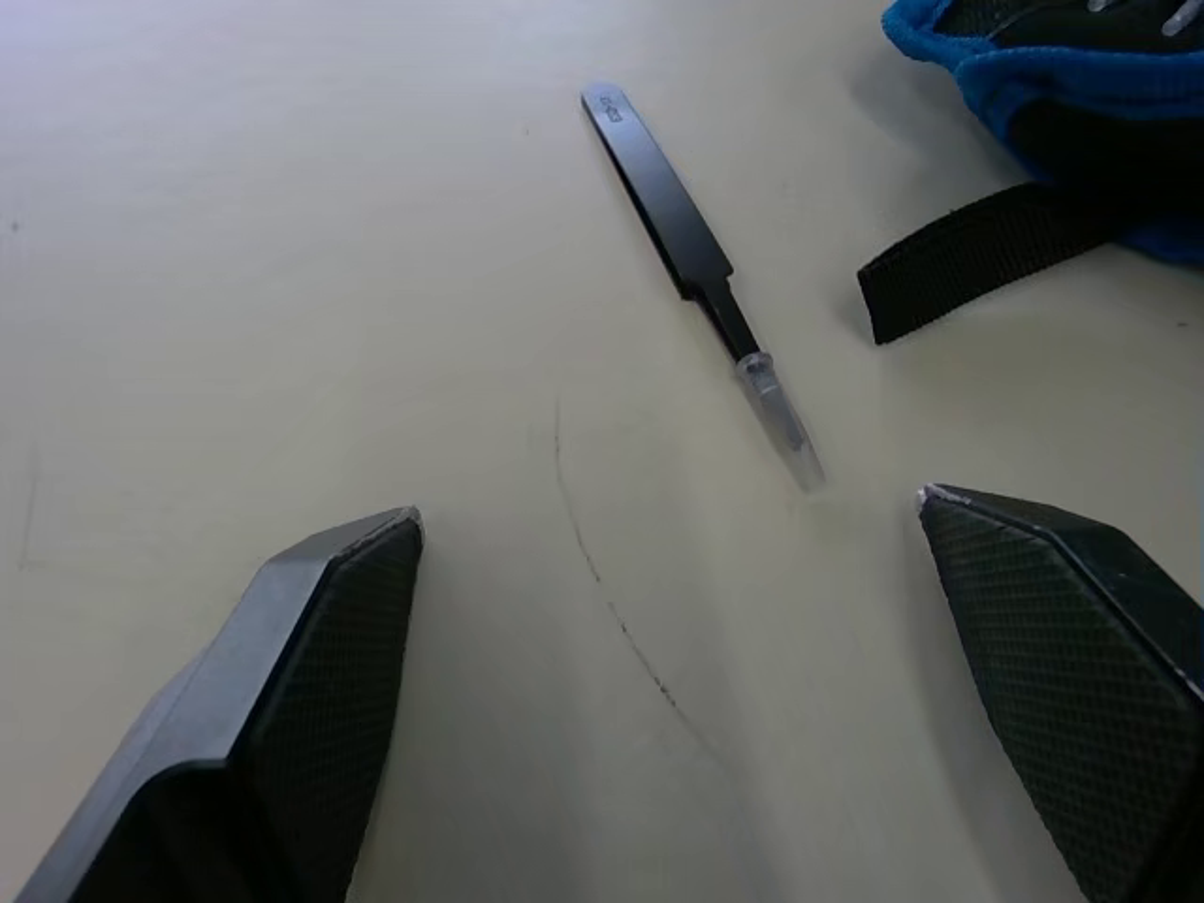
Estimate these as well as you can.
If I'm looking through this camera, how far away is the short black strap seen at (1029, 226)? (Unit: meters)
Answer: Somewhere near 0.129 m.
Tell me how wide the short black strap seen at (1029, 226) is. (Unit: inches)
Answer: I'd say 0.6 in.
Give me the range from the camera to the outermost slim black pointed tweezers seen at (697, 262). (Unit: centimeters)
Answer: The outermost slim black pointed tweezers seen at (697, 262) sits about 13.0 cm away.
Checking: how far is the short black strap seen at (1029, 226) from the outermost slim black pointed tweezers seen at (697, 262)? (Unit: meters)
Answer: It's about 0.059 m.
